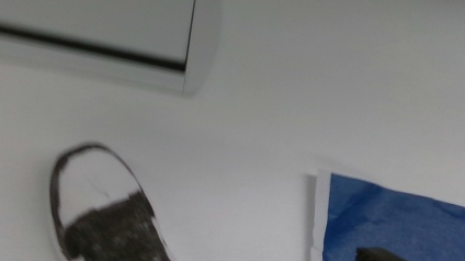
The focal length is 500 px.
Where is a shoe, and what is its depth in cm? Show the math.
Location: (103, 222)
Edges: (57, 248), (149, 204)
Span in pixels = √((149 − 57)² + (248 − 204)²) = 102 px
Physical span ≈ 5.7 cm
Distance from the camera = focal length × physical span ÷ span in pixels = 500 × 5.7 ÷ 102 = 27.9 cm
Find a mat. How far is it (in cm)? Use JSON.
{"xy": [427, 231], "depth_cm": 34.0}
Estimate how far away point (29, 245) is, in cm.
29.1
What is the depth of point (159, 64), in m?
0.354
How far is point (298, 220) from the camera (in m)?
0.325
